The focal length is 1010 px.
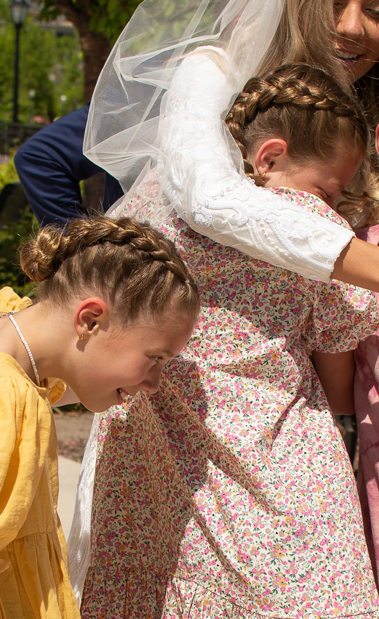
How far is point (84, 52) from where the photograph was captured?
9.21 m

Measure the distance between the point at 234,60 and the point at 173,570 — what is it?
3.26 ft

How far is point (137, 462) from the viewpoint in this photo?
199 centimetres

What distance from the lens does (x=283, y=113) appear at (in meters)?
1.79

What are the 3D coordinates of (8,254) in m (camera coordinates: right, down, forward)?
(-1.89, -0.57, 10.71)

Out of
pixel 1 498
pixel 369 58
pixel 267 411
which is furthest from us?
pixel 369 58

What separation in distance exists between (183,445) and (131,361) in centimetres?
26

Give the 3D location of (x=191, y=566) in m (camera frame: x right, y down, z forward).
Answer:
(0.00, 0.47, 1.80)

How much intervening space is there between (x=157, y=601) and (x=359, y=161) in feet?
3.01

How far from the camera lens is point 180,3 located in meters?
2.25

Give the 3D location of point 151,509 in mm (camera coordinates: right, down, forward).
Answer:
(-75, 393, 1968)

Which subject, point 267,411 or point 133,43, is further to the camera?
point 133,43

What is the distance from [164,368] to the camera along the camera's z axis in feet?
6.00

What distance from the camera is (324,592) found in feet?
5.49

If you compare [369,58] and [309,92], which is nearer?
[309,92]

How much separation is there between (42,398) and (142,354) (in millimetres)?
178

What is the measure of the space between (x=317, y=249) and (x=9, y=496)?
632 mm

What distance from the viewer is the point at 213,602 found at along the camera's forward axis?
176cm

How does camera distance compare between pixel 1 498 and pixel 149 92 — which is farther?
pixel 149 92

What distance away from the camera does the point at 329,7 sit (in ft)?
6.63

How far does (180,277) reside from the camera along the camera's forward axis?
166 cm

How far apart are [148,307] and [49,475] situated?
326 mm

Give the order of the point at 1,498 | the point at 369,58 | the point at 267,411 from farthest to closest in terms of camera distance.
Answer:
the point at 369,58
the point at 267,411
the point at 1,498
